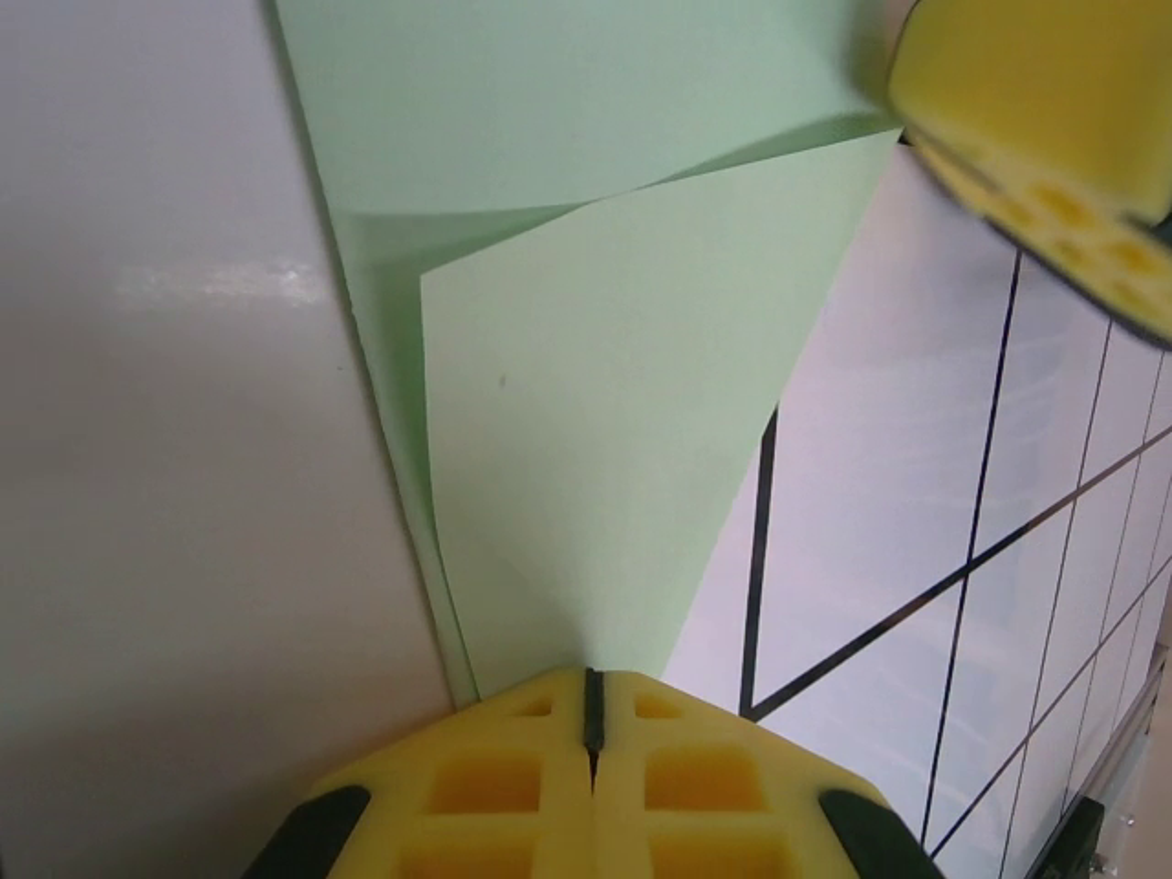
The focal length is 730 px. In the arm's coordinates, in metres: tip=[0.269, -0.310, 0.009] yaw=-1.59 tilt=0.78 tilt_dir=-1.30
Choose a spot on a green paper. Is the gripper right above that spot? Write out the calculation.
Green paper: pixel (612, 348)
Spot straight below the gripper: (576, 696)
Error right in the picture ~ 0.005 m
Error up in the picture ~ 0.045 m
Picture right, in the arm's axes = (cos(yaw), sin(yaw)) = (cos(-1.59), sin(-1.59)) = (-0.019, -1.000)
Picture up, in the arm's axes = (-sin(yaw), cos(yaw)) = (1.000, -0.019)
Move = error right * picture right + error up * picture up = 0.005 * (-0.019, -1.000) + 0.045 * (1.000, -0.019) = (0.045, -0.006) m
New position = tip + move = (0.269, -0.310) + (0.045, -0.006) = (0.314, -0.316) m
Distance to move = sqrt(0.045**2 + (-0.006)**2) = 0.045 m
Lined up (within 0.02 m)? 0.045 >= 0.02, so no
